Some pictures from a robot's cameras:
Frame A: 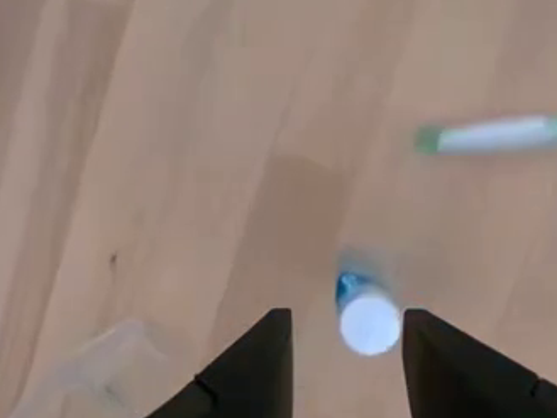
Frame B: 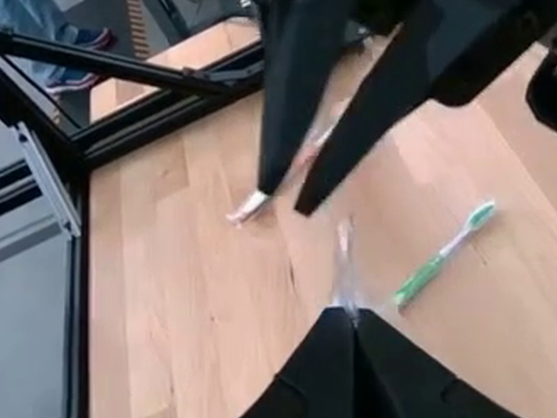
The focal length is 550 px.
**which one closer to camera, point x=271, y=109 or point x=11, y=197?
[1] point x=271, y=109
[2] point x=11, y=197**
1

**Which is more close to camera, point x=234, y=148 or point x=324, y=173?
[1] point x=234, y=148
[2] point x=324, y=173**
2

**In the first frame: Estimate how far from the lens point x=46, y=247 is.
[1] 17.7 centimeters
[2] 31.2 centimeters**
2

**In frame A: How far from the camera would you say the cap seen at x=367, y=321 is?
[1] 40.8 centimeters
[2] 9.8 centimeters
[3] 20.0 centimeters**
3

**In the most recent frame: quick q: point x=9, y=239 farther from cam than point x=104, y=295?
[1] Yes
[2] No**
1

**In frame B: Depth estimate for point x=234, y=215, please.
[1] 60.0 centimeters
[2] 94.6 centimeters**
1

